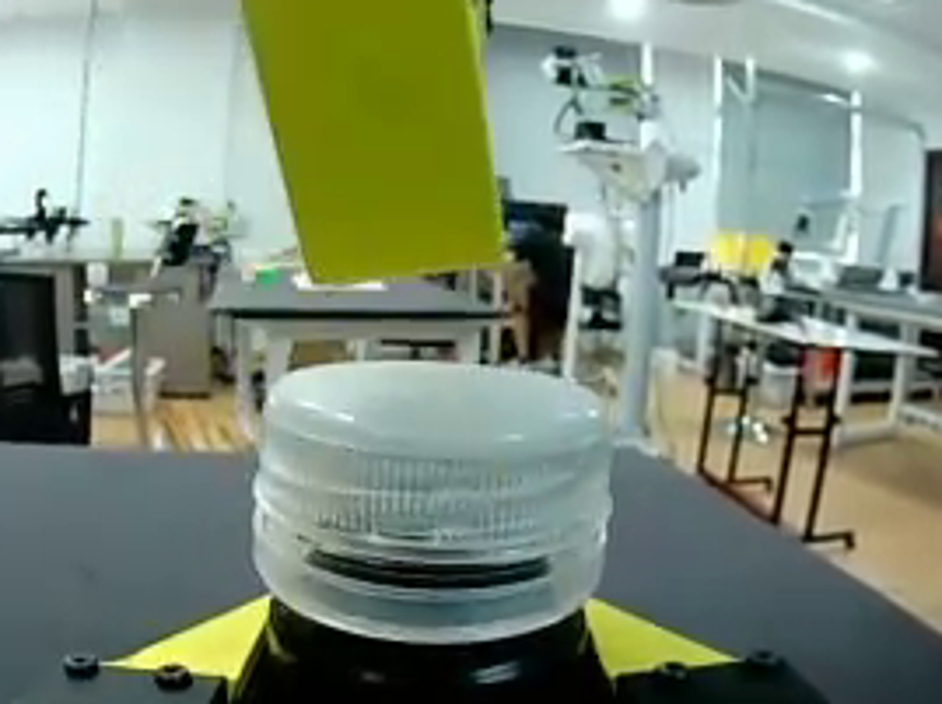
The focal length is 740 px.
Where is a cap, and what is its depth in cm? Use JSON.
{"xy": [435, 495], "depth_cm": 7.4}
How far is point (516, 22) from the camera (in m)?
4.661
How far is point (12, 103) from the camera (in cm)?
430.7
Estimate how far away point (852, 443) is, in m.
3.573
